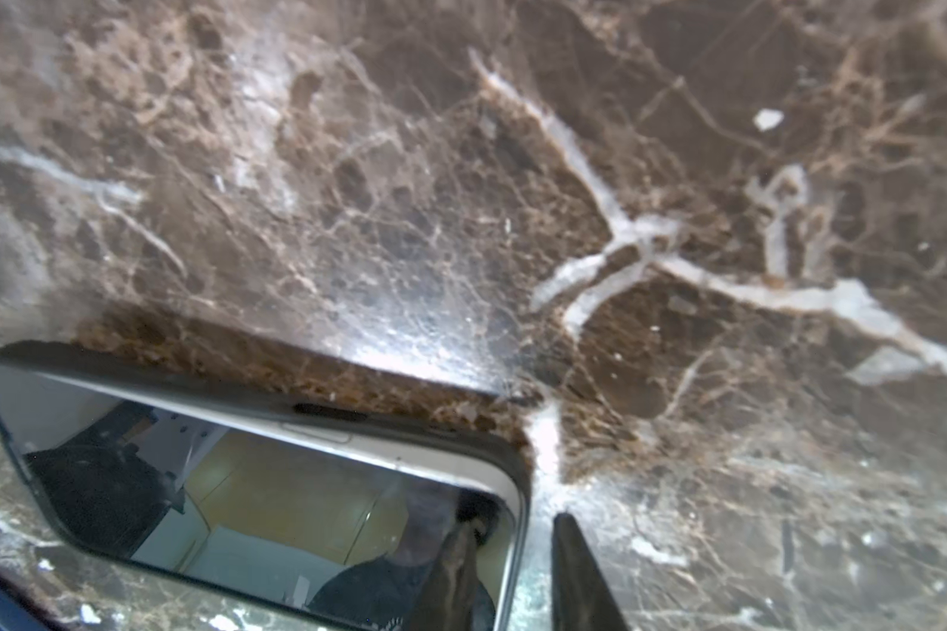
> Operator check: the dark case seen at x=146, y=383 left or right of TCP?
I'm going with left.
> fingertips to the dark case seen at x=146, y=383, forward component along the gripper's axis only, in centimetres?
2.0 centimetres or so.
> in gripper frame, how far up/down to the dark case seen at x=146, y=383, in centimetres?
It's 2.8 centimetres up.
